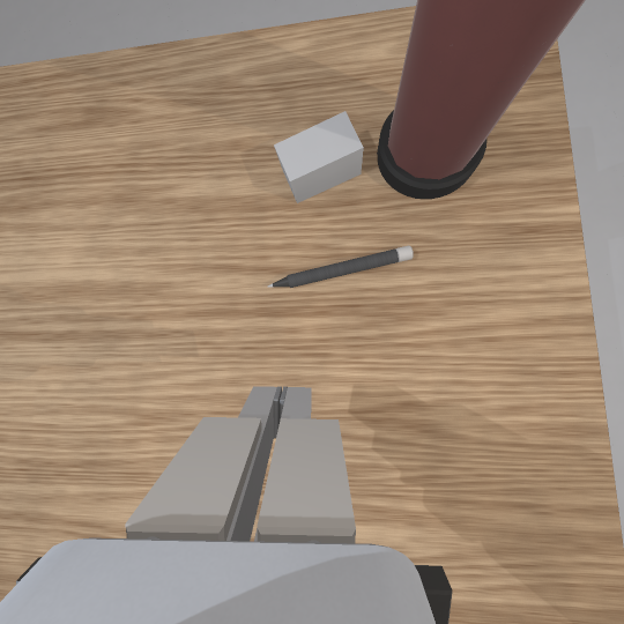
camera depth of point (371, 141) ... 27.1 centimetres
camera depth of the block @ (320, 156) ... 23.5 centimetres
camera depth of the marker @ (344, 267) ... 24.7 centimetres
